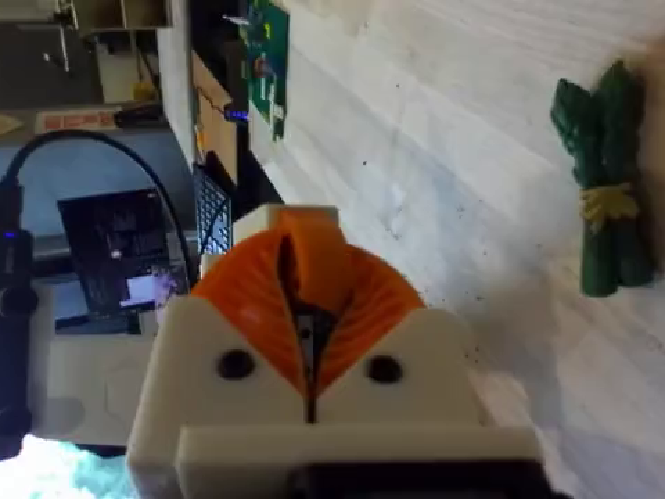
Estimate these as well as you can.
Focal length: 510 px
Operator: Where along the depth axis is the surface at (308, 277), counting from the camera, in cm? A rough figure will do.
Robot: 18
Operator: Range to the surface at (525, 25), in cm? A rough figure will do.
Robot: 28
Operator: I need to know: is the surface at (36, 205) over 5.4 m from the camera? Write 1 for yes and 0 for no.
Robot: 0
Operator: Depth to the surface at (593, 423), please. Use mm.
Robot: 284
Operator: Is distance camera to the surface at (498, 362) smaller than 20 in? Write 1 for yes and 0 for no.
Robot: 1
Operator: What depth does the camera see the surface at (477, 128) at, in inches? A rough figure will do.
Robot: 13
